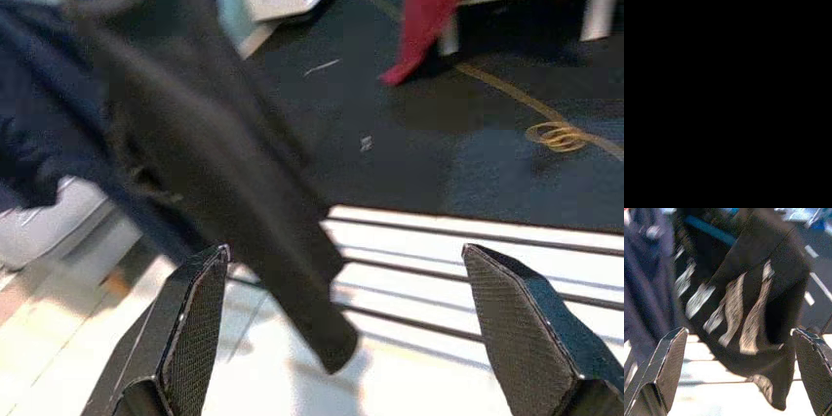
How far apart, point to point, are the surface at <816, 376> and the black garment near <738, 307>?
Answer: 217 millimetres
What's the depth of the surface at <704, 385> in this frame?
Answer: 889 millimetres
what depth is the black garment near <738, 307> at
Answer: 295 millimetres
What's the range from the camera to the surface at <730, 304>?
Answer: 316 millimetres
What's the range from the camera to the surface at <674, 380>?
Answer: 85 millimetres
the camera and the surface at <723, 335> less than 160 millimetres apart? (Y/N)
Answer: N
How much distance separates the camera from the surface at <691, 306>?
Answer: 441 millimetres
What's the range from the camera to the surface at <666, 406>?
Answer: 74 millimetres
